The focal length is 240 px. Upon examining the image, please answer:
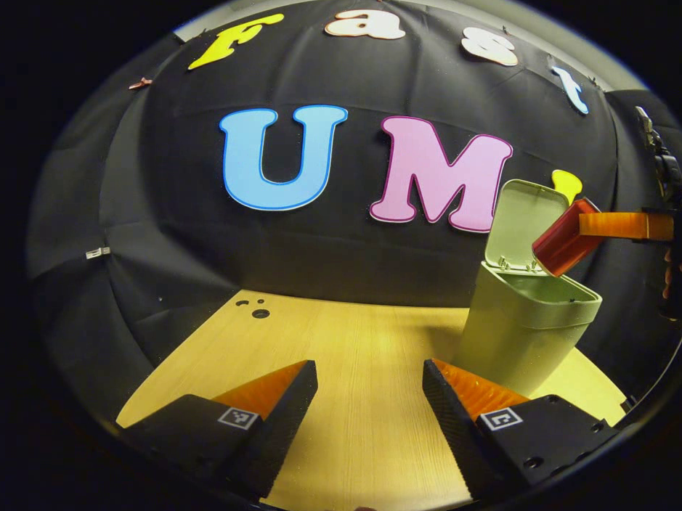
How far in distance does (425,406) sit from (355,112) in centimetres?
72.3

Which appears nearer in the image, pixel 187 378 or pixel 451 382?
pixel 451 382

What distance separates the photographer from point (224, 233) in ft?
1.967

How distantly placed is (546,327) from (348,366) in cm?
40.3

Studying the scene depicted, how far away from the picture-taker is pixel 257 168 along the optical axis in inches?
19.99

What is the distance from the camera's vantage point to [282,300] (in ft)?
2.407

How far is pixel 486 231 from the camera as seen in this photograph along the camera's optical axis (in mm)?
535

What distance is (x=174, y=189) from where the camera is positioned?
1.744ft

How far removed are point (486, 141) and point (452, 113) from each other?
118 millimetres

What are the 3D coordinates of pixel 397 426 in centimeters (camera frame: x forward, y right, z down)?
(29.3, 8.8, 34.0)

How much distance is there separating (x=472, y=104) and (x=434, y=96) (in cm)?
10.5

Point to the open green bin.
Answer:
(525, 334)

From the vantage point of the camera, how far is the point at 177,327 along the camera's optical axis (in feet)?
2.065

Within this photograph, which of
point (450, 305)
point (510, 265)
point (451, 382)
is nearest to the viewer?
point (451, 382)

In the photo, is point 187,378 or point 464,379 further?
point 187,378

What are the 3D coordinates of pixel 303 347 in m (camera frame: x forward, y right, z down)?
(0.519, -0.096, 0.250)

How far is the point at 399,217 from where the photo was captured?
0.548 m

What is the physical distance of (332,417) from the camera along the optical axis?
0.321 metres
